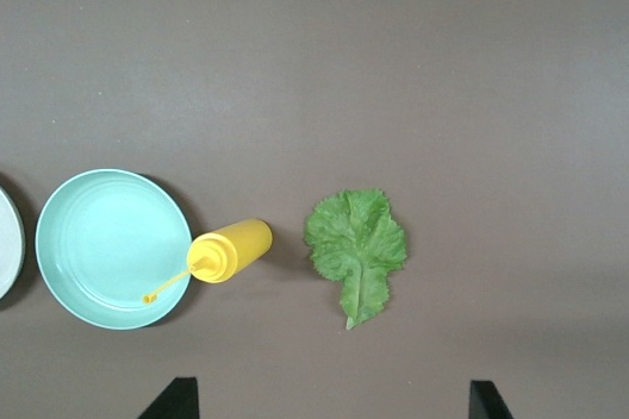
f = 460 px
<question>Mirror the photo across its vertical centre line. From the leaf at <354, 236>, which way is the yellow bottle at <220, 251> now, right or left?</question>
<answer>Right.</answer>
<question>Suppose the leaf at <354, 236> gets carried past the yellow bottle at <220, 251> to its far side. Would it go left or right across the image?</question>
<answer>Left.</answer>
